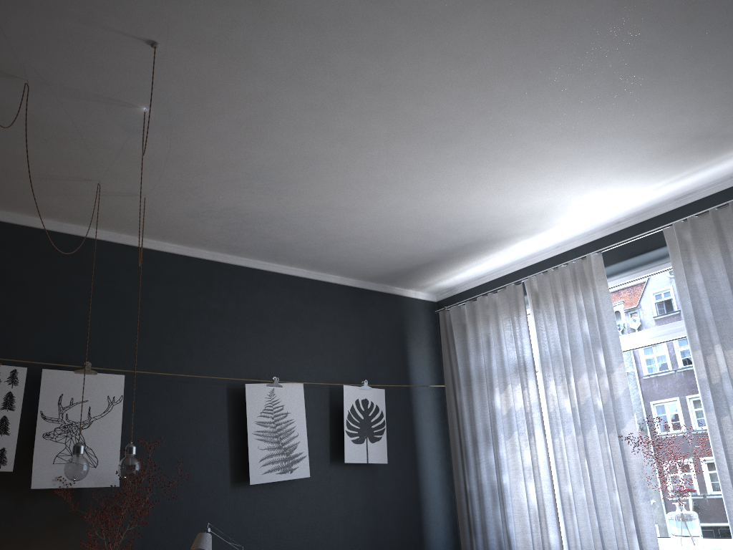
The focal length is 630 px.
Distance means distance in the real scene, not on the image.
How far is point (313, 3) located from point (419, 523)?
3.98 meters

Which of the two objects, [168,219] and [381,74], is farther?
[168,219]

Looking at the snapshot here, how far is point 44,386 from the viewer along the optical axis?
11.6 ft

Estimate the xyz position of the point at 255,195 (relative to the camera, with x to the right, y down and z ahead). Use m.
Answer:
(-0.66, -0.53, 3.75)

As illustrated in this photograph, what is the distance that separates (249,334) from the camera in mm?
4551

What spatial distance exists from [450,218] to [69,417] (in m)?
2.61

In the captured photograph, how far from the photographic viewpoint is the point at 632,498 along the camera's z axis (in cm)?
389

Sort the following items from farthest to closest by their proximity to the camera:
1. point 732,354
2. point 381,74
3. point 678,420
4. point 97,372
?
1. point 678,420
2. point 97,372
3. point 732,354
4. point 381,74

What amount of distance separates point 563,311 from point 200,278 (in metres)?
2.59

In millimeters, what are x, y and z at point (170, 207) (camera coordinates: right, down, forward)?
(-1180, -469, 3826)

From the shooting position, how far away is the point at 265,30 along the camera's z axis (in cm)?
246

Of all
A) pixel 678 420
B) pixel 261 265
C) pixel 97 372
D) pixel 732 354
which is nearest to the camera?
pixel 732 354

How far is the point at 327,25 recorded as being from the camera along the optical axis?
2.45 meters

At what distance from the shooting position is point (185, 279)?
4.37 meters

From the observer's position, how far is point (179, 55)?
2.56m

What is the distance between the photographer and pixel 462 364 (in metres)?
5.22

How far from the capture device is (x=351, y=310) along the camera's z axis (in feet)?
17.1

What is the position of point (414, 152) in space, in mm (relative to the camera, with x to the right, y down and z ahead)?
(259, -707, 3396)

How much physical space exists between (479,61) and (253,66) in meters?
0.96

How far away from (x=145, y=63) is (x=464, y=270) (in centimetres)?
324

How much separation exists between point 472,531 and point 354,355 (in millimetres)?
1622

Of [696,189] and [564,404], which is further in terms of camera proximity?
[564,404]

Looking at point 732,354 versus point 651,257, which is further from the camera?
point 651,257
